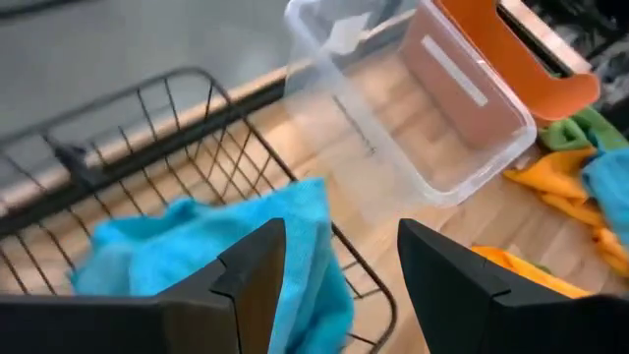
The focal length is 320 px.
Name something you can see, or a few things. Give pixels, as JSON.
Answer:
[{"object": "turquoise towel", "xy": [212, 250]}]

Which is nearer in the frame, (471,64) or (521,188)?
(471,64)

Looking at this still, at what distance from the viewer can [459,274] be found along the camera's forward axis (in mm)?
70

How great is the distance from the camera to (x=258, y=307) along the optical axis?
72 millimetres

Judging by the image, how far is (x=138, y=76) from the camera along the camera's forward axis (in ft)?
4.445

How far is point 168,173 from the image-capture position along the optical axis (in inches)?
14.61

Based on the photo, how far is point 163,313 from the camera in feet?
0.113

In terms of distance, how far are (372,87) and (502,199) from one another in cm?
26.6

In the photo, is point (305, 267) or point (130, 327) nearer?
point (130, 327)

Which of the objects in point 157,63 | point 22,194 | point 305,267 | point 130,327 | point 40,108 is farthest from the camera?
point 157,63

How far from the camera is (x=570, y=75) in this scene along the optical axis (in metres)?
0.644

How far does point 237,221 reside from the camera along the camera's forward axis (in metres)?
0.250

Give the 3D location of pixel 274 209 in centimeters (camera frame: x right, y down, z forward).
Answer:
(-3.1, 2.3, 23.7)

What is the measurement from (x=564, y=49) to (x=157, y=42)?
1516mm

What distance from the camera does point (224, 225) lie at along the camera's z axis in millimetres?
254

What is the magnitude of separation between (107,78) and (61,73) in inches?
6.55

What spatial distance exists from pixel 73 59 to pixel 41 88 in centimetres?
17.3

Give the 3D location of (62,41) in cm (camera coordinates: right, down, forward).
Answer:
(-107.0, -58.0, 132.5)
